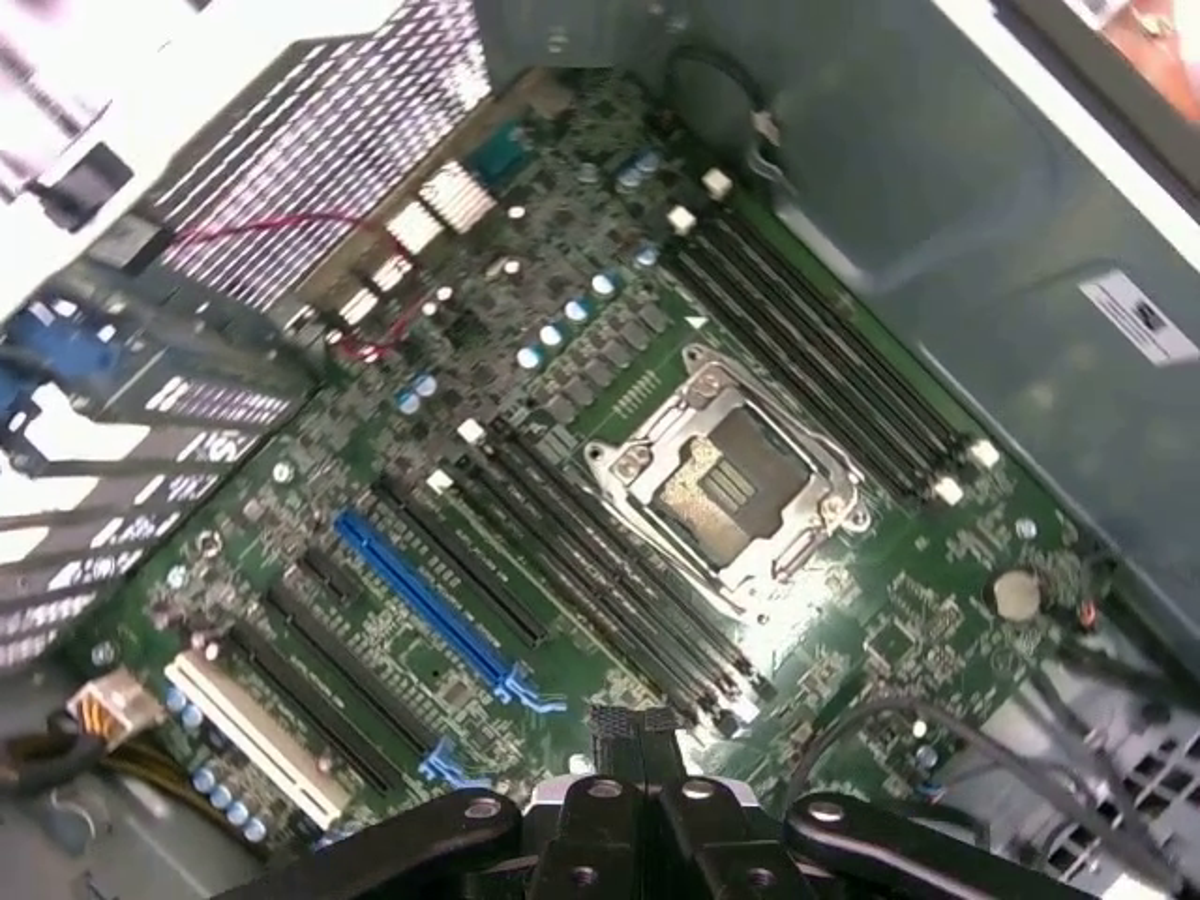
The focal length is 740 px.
distance camera to the CPU socket ... 30 cm.
depth to the green motherboard ... 29 cm.
the CPU socket measured width ... 8 cm.
